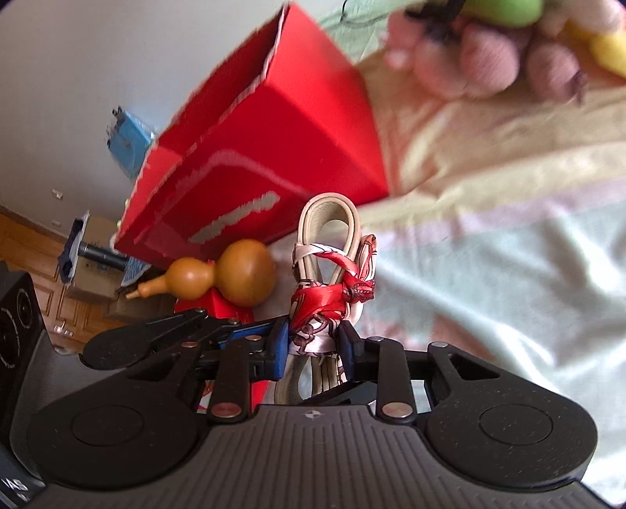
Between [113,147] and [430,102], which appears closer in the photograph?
[430,102]

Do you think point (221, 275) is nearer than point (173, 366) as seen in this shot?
No

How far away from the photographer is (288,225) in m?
0.247

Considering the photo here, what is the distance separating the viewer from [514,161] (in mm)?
149

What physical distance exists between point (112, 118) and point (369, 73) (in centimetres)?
92.0

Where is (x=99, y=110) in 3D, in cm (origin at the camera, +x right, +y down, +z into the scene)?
(-75.5, -50.1, 71.8)

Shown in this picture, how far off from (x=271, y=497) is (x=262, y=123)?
0.542 feet

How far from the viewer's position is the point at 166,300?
1228mm

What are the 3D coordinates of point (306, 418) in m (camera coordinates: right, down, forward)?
(-0.002, 0.034, 0.054)

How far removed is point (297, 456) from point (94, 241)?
134.5cm

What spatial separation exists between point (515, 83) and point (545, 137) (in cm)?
6.1

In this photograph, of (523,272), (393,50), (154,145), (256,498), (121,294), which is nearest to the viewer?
(256,498)

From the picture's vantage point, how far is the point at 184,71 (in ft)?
2.088

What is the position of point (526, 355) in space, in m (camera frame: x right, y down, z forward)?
(0.106, 0.051, 0.111)

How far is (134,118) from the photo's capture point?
2.501ft

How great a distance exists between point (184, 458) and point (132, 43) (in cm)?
91.0

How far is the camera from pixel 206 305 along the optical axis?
0.809 feet

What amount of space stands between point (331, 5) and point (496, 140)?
0.565 m

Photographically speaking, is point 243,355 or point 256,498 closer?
point 256,498

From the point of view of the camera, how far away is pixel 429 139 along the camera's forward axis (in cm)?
20.3

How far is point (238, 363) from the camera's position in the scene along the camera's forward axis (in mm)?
77

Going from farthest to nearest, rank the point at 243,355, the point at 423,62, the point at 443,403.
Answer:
the point at 423,62
the point at 243,355
the point at 443,403

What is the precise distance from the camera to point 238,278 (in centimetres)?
22.9
